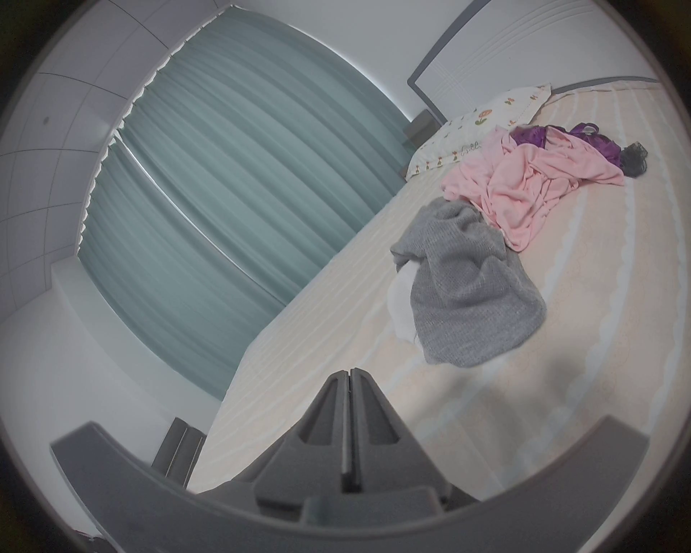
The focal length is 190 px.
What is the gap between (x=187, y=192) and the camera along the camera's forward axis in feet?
3.46

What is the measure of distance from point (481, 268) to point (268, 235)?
131.7 cm

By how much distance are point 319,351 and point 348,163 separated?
1.23 meters

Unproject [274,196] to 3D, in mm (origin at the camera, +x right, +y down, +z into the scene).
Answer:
(-487, -552, 1173)

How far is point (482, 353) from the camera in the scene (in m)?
0.13

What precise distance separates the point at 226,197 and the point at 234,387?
1198mm

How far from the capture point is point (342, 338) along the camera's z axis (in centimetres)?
36.5

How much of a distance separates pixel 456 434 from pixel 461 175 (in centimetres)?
32.9

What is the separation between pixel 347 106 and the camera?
103.9cm

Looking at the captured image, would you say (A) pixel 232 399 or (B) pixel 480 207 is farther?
(A) pixel 232 399

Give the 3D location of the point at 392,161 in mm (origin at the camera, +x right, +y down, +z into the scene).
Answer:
(347, -841, 1211)

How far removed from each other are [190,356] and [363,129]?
2.63m

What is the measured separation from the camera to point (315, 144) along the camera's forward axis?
3.613 feet

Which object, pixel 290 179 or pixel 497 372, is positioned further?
pixel 290 179

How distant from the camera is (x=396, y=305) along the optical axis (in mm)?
252

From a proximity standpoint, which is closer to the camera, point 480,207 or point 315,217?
point 480,207

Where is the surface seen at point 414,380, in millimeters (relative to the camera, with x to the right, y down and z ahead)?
(78, 117, 187)

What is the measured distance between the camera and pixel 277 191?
45.89 inches

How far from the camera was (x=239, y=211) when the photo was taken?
116.8cm

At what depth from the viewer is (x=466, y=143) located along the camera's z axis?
1.507 ft

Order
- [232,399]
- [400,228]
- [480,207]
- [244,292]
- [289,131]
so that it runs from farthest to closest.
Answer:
1. [244,292]
2. [289,131]
3. [232,399]
4. [400,228]
5. [480,207]

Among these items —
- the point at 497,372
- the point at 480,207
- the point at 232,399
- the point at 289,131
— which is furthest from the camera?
the point at 289,131

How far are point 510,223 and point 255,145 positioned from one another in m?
1.45
